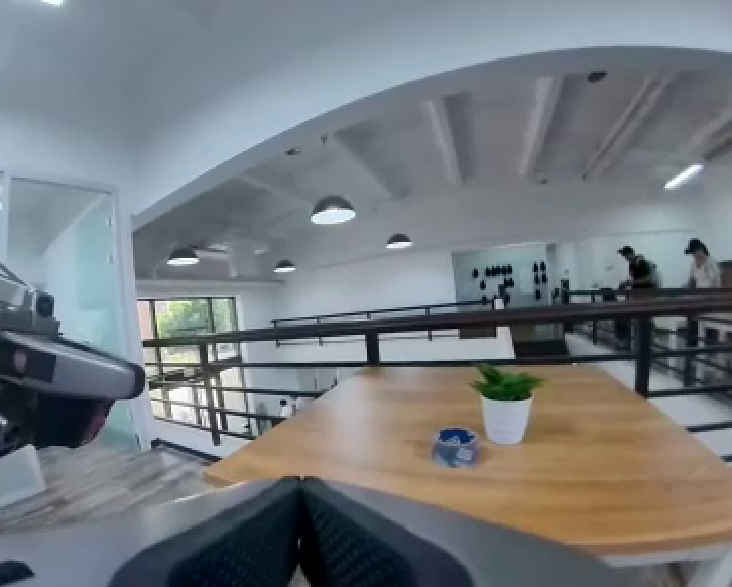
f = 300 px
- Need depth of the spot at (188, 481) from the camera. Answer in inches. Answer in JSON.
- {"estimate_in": 63.9}
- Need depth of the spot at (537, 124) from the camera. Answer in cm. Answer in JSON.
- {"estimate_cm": 407.5}
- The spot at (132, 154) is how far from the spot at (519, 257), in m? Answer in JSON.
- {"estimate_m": 6.850}
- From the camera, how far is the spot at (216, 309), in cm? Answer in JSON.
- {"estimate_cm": 629.0}
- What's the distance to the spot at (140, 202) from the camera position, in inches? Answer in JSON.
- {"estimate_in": 88.5}
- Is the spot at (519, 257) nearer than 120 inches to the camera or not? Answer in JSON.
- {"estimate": false}
